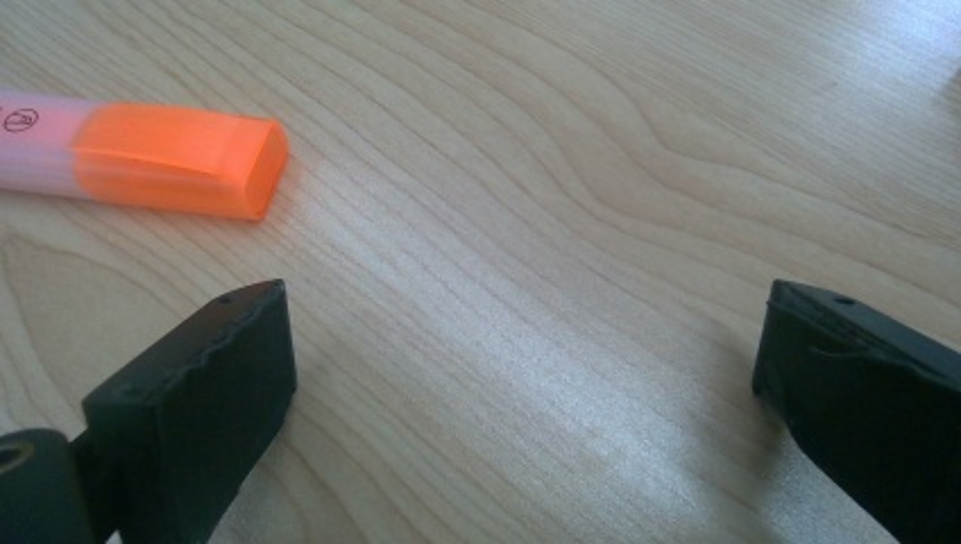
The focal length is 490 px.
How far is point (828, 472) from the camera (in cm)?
7.2
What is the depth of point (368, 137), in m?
0.13
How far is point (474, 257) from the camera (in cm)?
11.1
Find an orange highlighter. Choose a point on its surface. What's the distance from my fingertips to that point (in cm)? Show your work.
Where the fingertips would meet: pixel (518, 300), depth: about 11.2 cm
Orange highlighter: pixel (164, 157), depth: about 10.6 cm
Forward = object depth - fingertip depth = 10.6 - 11.2 = -0.6 cm
Right of the fingertips: about -7.7 cm
Down from the fingertips: about -3.1 cm
Straight-line distance = sqrt(forward^2 + right^2 + down^2) = sqrt((-0.6)^2 + (-7.7)^2 + (-3.1)^2) = 8.3 cm
